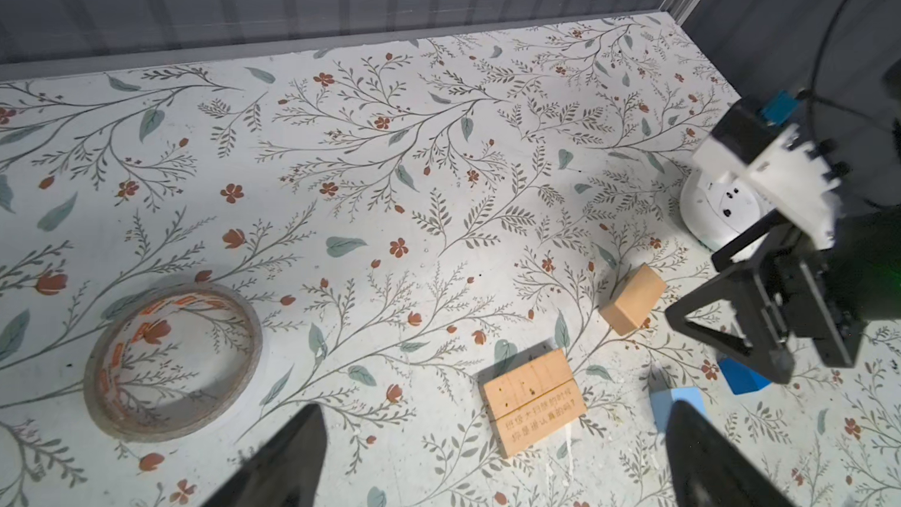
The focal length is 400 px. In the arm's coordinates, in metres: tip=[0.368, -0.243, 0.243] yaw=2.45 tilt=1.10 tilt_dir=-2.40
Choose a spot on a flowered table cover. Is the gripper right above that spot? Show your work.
Flowered table cover: pixel (425, 195)
Where the gripper would land: (402, 474)
Offset right in the picture ≈ -0.005 m, ignoring height (the point only appears right of the landing spot because of the viewpoint)
Offset up in the picture ≈ 0.211 m
Picture right, in the arm's axes = (cos(yaw), sin(yaw)) = (cos(2.45), sin(2.45)) = (-0.770, 0.638)
Picture up, in the arm's axes = (-sin(yaw), cos(yaw)) = (-0.638, -0.770)
Move = offset right * picture right + offset up * picture up = -0.005 * (-0.770, 0.638) + 0.211 * (-0.638, -0.770) = (-0.131, -0.166) m
Target = tip + move = (0.368, -0.243) + (-0.131, -0.166) = (0.237, -0.409) m
Length of the move = sqrt((-0.131)^2 + (-0.166)^2) = 0.211 m
Lined up (within 0.02 m)? 0.211 >= 0.02, so no
